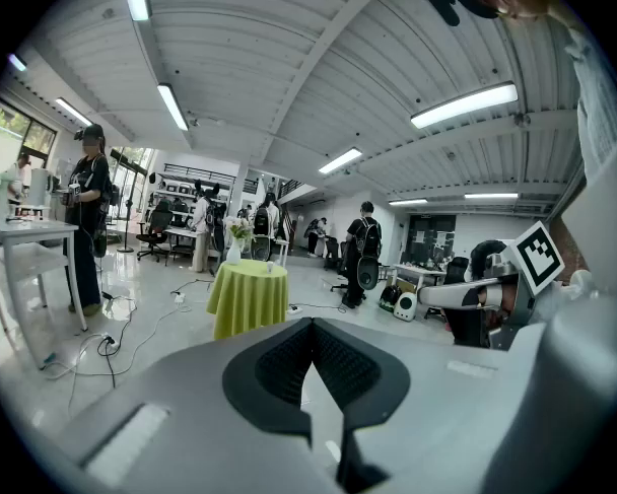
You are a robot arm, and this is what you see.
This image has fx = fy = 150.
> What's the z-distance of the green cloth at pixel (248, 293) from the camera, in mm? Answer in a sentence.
The green cloth at pixel (248, 293) lies at roughly 907 millimetres from the camera.
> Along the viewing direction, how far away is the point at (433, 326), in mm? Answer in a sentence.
From where the picture was taken, the point at (433, 326) is about 1763 millimetres away.
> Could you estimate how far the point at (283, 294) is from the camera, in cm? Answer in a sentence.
Measured from the camera, the point at (283, 294) is 108.2 centimetres away.
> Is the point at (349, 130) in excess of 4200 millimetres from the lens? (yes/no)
No.
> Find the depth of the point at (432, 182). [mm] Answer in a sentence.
The z-distance from the camera to the point at (432, 182) is 2970 millimetres.
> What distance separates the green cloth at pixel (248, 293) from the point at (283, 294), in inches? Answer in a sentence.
Between the green cloth at pixel (248, 293) and the point at (283, 294), the distance is 10.6 inches.
